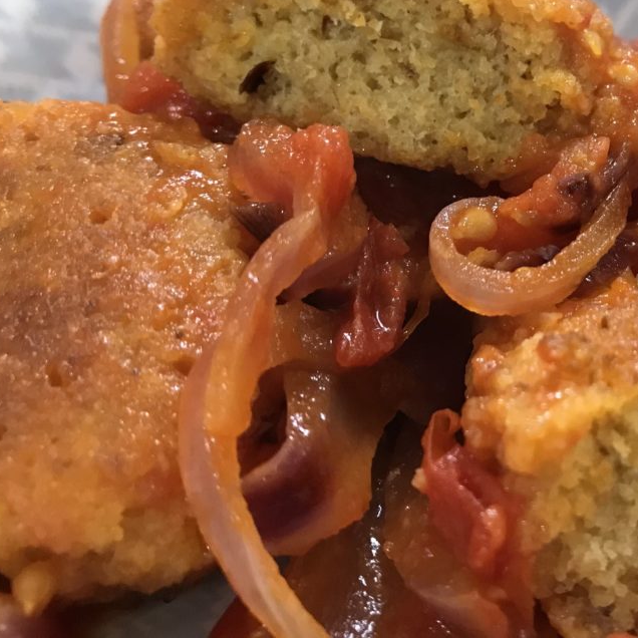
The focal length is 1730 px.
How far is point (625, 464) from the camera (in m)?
0.153
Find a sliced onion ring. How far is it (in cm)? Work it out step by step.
Position in the image: (522, 281)
Opposite edges: (438, 278), (623, 229)
Apparent size = sqrt((623 - 438)^2 + (278 - 229)^2) = 191 px
Physical size: about 1.8 cm
Depth = focal length * physical size / apparent size = 1730 * 1.8 / 191 = 16.3 cm
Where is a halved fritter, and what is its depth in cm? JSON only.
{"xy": [390, 25], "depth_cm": 17.7}
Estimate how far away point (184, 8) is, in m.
0.178
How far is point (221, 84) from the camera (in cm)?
18.1
